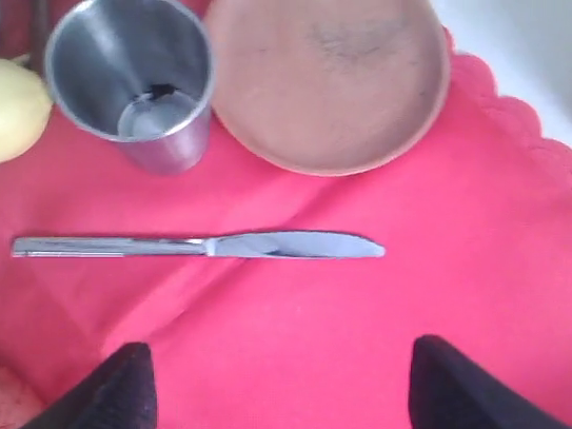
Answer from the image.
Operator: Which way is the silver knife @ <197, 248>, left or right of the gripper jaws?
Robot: left
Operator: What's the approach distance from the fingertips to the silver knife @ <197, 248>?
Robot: 7.2 in
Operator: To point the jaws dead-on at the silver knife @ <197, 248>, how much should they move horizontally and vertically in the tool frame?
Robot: left 1.8 in; down 1.6 in
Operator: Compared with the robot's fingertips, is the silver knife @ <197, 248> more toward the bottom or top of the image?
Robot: top
